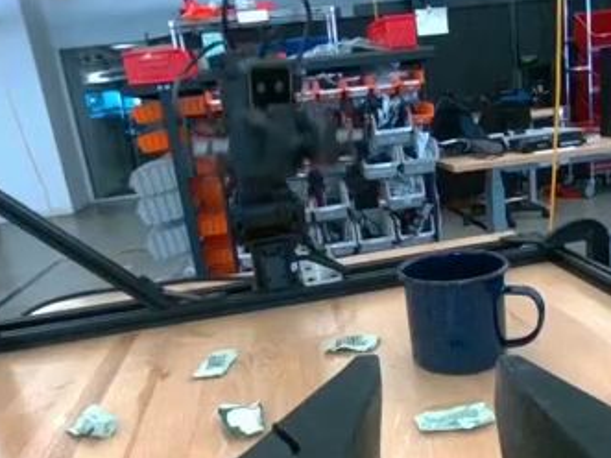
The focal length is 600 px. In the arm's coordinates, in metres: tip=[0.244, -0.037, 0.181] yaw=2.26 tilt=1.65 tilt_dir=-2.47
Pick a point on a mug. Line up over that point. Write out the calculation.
Mug: pixel (458, 311)
Going straight down, the gripper lands: below the image
Error right in the image ≈ 0.045 m
Error up in the image ≈ 0.376 m
Image right, in the arm's axes = (cos(yaw), sin(yaw)) = (cos(2.26), sin(2.26)) = (-0.636, 0.772)
Image up, in the arm's axes = (-sin(yaw), cos(yaw)) = (-0.772, -0.636)
Move = error right × image right + error up × image up = 0.045 × (-0.636, 0.772) + 0.376 × (-0.772, -0.636) = (-0.319, -0.204) m
New position = tip + move = (0.244, -0.037) + (-0.319, -0.204) = (-0.075, -0.241) m
Length of the move = √((-0.319)² + (-0.204)²) = 0.379 m
Lined up already (within 0.02 m)? 0.379 ≥ 0.02, so no
